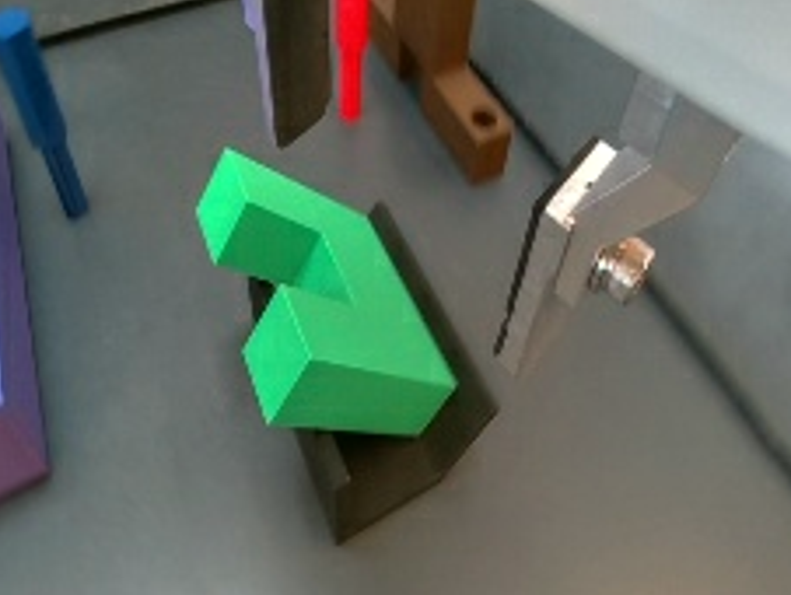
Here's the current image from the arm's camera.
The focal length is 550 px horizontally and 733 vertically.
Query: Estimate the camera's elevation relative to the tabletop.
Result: approximately 257 millimeters
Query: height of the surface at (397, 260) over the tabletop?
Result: approximately 32 millimeters
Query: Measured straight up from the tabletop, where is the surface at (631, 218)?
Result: approximately 192 millimeters
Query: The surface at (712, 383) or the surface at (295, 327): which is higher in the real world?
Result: the surface at (295, 327)
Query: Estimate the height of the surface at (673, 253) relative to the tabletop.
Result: approximately 19 millimeters
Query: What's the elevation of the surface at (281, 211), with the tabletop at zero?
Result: approximately 81 millimeters
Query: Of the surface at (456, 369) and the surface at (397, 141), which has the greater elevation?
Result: the surface at (456, 369)
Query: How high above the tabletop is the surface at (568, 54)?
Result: approximately 41 millimeters
